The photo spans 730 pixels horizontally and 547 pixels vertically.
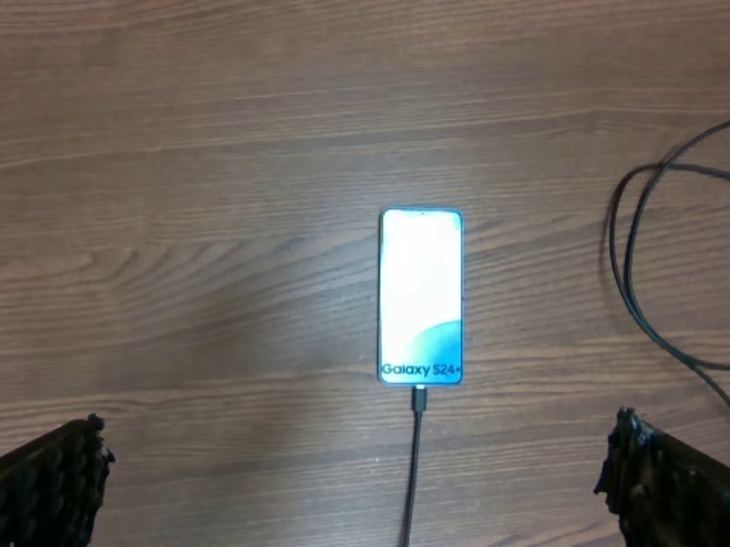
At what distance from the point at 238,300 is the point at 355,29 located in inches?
11.08

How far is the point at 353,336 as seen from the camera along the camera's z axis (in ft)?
1.46

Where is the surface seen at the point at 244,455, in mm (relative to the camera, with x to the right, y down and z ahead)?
(-105, 158, 423)

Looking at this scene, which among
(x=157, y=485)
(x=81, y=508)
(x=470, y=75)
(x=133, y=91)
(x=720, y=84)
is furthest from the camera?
(x=720, y=84)

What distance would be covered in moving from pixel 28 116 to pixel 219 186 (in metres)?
0.18

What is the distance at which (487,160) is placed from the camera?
1.565ft

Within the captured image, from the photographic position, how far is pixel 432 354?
443 mm

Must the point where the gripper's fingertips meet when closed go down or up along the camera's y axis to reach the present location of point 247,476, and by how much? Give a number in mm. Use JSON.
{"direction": "down", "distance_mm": 142}

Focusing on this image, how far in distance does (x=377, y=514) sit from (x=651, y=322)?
0.31 metres

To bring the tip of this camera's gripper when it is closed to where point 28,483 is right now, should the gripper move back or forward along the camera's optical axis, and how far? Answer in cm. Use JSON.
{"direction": "back", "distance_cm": 2.5}

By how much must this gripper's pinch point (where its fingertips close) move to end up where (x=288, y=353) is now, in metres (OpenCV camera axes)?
(-0.063, 0.037, 0.341)

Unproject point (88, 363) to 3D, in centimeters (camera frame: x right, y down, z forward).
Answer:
(-23.9, 7.8, 41.4)

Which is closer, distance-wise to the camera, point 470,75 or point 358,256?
point 358,256

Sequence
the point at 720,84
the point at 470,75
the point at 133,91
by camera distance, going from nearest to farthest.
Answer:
the point at 133,91 < the point at 470,75 < the point at 720,84

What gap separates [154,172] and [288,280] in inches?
6.14

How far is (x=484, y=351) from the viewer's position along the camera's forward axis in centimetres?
45.8

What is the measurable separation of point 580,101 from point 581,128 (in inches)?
1.10

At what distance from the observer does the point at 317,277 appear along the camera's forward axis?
1.463ft

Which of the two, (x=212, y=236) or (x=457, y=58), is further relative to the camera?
(x=457, y=58)

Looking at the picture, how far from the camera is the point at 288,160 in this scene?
454mm

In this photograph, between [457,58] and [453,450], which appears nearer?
[453,450]

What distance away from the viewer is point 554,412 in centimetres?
46.0

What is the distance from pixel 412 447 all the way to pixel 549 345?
15.8 cm

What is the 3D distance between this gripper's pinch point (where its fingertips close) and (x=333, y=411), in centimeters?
35.3

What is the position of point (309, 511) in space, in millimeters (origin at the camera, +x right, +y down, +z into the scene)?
(-49, 207, 425)

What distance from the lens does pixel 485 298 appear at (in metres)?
0.46

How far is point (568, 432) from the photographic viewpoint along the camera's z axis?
0.46 meters
